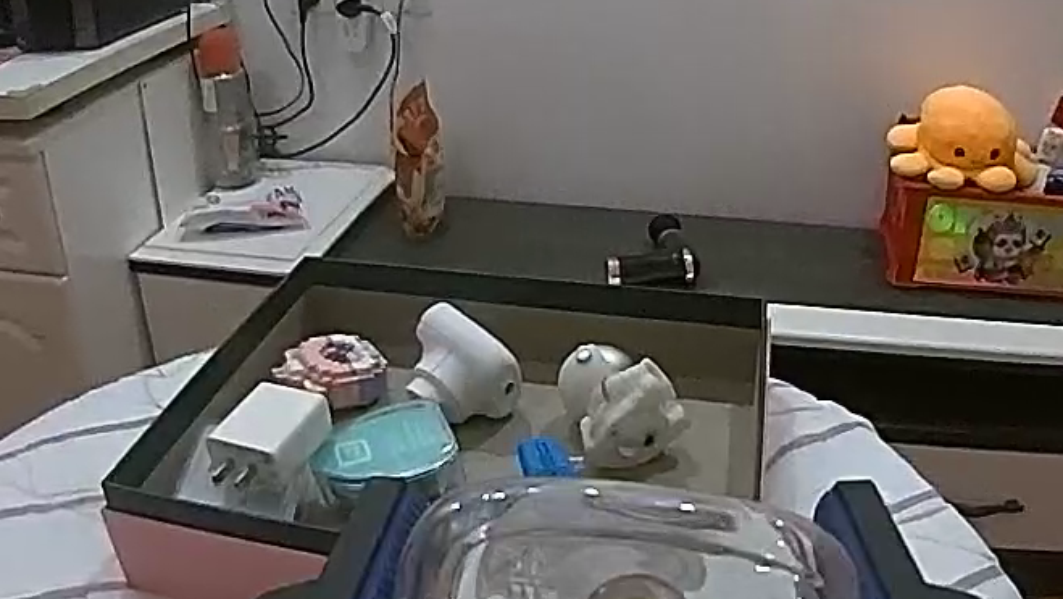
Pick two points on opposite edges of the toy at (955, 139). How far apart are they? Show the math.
Real size ≈ 14.9 cm
Opposite edges: (952, 190), (959, 83)
Size in the image = sqrt((959 - 952)^2 + (190 - 83)^2) = 107 px
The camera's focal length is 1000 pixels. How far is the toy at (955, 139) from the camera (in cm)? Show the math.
Distance = focal length * real size / size in the image = 1000 * 14.9 / 107 = 139.3 cm
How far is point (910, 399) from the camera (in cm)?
129.4
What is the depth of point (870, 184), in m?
1.558
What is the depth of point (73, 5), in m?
1.259
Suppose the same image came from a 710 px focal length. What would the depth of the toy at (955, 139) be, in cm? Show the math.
Distance = focal length * real size / size in the image = 710 * 14.9 / 107 = 98.9 cm
